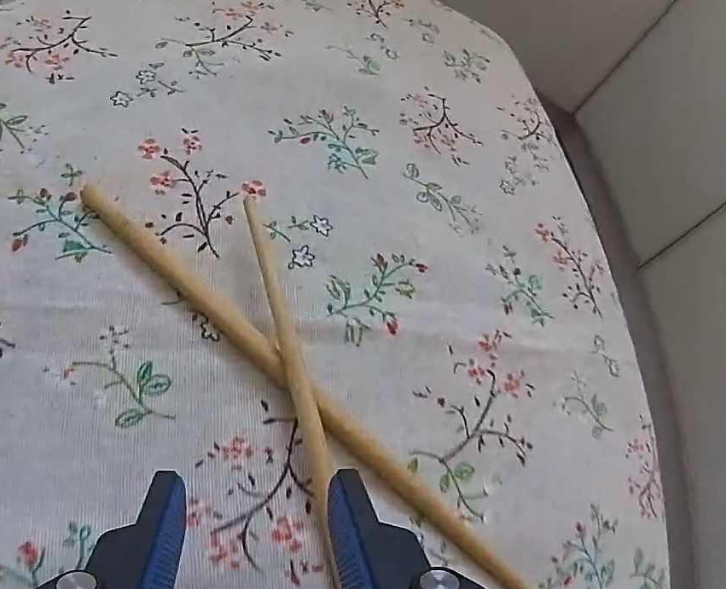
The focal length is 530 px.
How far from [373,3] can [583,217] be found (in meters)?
0.192

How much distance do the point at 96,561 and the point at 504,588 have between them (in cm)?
14.9

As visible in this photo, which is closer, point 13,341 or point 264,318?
point 13,341

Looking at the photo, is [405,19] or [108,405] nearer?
[108,405]

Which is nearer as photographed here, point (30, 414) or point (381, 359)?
point (30, 414)

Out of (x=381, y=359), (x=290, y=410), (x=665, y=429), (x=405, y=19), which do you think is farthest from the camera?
(x=665, y=429)

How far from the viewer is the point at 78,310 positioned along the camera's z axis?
0.489 feet

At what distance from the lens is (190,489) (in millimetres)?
139

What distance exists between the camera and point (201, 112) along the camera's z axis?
0.211 m

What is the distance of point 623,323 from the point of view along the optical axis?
0.279 meters

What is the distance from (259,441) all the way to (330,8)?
0.267 metres

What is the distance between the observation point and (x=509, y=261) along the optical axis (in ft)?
0.842

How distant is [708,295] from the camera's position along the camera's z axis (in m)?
0.685

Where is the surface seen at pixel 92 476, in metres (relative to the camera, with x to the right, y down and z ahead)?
(-0.075, 0.051, 0.127)

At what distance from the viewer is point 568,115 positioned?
1.020 metres

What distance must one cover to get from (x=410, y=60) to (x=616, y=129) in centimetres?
78.1

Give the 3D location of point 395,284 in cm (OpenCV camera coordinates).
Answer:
(1.3, -0.4, 21.3)

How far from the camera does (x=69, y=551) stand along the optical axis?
0.112 meters

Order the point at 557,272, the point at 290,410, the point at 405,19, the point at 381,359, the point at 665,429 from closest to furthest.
1. the point at 290,410
2. the point at 381,359
3. the point at 557,272
4. the point at 405,19
5. the point at 665,429

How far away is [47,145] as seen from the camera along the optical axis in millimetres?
171

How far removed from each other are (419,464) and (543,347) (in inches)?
3.74

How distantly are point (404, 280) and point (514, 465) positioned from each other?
86 millimetres

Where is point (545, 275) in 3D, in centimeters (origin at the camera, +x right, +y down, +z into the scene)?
(9.6, -1.1, 26.4)
